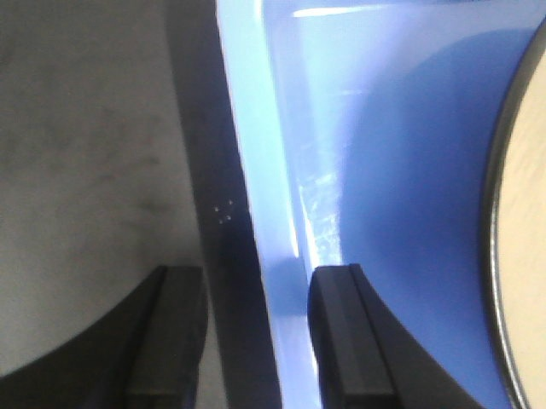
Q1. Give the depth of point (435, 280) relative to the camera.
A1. 6.0 inches

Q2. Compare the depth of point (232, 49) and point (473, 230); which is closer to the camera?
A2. Point (232, 49)

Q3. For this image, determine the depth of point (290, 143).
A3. 6.4 inches

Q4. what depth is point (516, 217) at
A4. 6.0 inches

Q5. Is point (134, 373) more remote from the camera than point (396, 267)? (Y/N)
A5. N

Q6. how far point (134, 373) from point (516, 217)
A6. 5.5 inches

